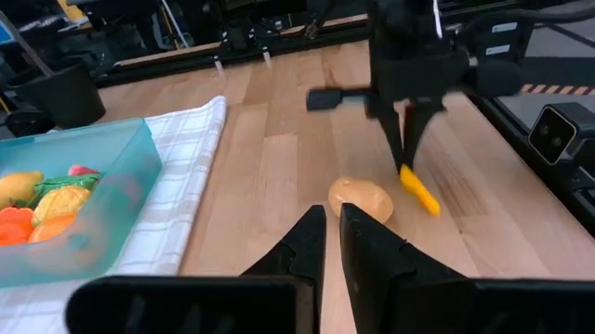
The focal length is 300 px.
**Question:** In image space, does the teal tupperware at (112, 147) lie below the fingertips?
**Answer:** no

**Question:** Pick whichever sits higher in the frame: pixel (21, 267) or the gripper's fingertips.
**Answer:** the gripper's fingertips

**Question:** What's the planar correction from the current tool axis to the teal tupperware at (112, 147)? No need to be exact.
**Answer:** 26 centimeters to the left, 5 centimeters down

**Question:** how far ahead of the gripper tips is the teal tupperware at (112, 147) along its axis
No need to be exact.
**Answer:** 28 centimeters

